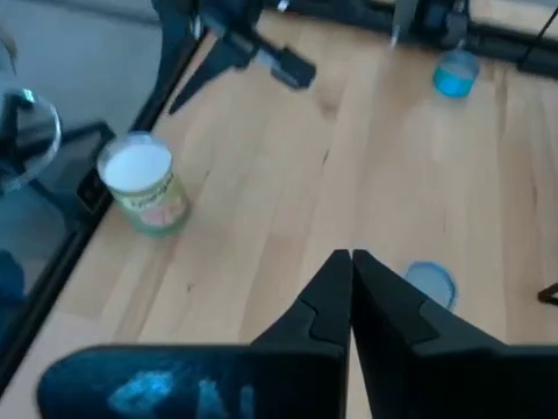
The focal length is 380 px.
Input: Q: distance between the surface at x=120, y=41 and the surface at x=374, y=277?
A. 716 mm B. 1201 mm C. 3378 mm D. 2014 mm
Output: D.
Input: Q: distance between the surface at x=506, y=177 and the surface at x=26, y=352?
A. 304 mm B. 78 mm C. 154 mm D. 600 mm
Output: D.
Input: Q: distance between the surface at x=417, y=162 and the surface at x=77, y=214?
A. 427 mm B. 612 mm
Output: A.
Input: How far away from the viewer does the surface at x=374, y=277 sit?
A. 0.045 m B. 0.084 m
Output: B.
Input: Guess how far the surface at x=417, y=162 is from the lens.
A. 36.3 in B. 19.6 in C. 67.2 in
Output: B.
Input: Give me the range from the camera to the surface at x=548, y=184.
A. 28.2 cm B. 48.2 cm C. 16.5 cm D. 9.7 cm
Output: B.
